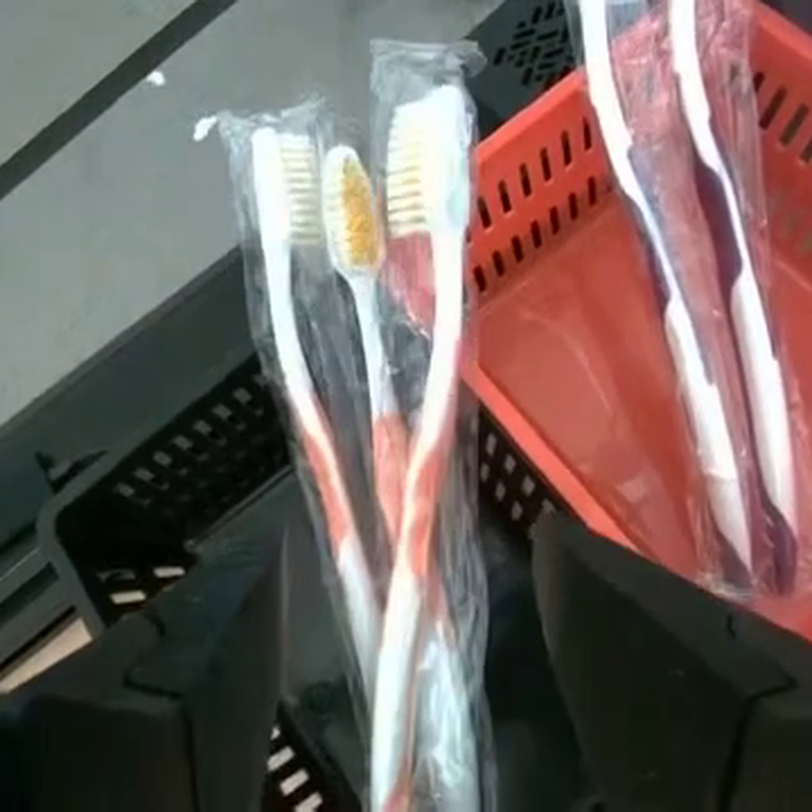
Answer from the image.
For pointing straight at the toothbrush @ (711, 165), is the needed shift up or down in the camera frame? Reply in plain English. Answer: Seen from the hand camera, aiming at the toothbrush @ (711, 165) calls for a shift up.
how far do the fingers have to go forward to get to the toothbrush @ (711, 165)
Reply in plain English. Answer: Measured along the approach axis, the fingertips are short of the toothbrush @ (711, 165) by 0.069 m.
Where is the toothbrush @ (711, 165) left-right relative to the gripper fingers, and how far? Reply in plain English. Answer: Relative to the jaws, the side-to-side position of the toothbrush @ (711, 165) is 0.070 m right.
